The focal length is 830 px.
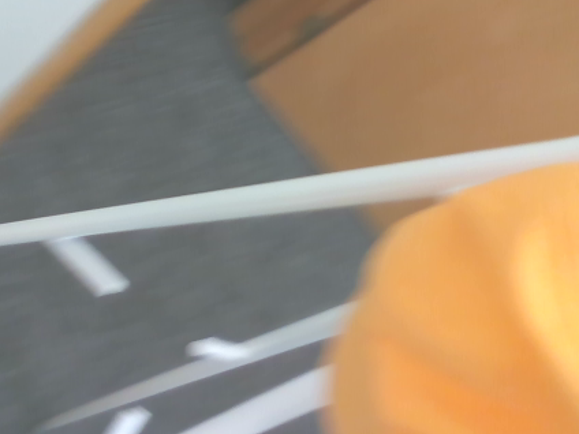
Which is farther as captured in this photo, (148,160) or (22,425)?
(148,160)

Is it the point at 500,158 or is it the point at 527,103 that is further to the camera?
the point at 527,103

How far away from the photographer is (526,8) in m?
1.624

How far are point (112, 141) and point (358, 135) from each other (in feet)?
1.994

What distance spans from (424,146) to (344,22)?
0.336 meters

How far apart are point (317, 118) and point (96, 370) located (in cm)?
84.0

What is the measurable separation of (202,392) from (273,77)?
31.54 inches

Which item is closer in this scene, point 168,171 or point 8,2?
point 8,2

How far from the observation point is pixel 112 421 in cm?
157.1

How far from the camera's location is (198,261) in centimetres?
180.6

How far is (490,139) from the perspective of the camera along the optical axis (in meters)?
1.806

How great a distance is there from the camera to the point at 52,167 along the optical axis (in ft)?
5.302

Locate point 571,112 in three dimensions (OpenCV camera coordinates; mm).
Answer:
(559, -210, 1687)

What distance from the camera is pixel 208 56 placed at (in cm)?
200.9

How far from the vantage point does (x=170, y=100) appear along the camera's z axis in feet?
6.162

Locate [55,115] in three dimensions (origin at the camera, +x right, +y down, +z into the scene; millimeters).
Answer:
(-476, -207, 1653)

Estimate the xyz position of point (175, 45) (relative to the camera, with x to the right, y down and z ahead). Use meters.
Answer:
(-0.271, -0.409, 1.944)

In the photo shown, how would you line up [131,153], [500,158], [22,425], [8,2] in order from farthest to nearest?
[131,153] → [22,425] → [8,2] → [500,158]

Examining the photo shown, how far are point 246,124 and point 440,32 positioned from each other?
538 millimetres

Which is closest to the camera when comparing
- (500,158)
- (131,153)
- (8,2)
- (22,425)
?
(500,158)

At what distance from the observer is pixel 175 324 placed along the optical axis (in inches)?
67.78

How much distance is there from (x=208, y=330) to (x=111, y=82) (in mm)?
578

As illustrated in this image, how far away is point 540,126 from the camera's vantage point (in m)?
1.734
